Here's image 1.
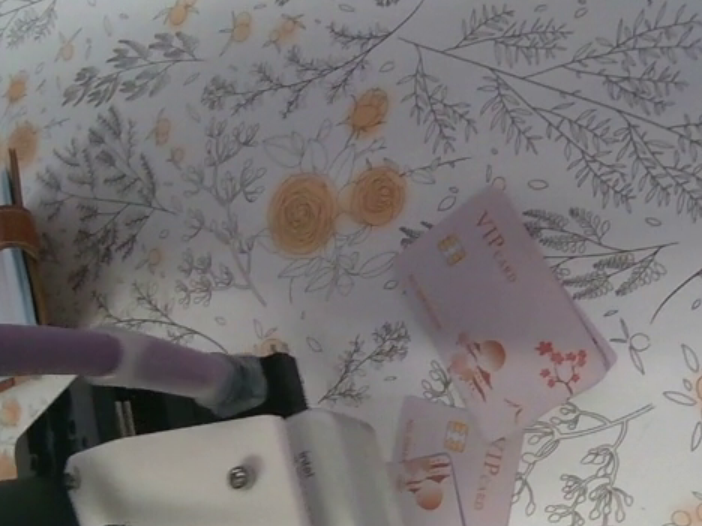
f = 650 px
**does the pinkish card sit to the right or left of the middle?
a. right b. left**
a

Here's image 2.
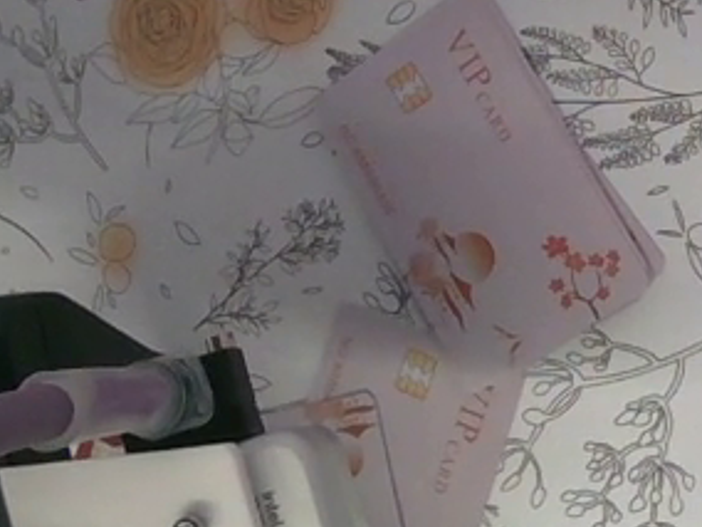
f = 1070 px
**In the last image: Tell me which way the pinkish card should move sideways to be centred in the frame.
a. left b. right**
a

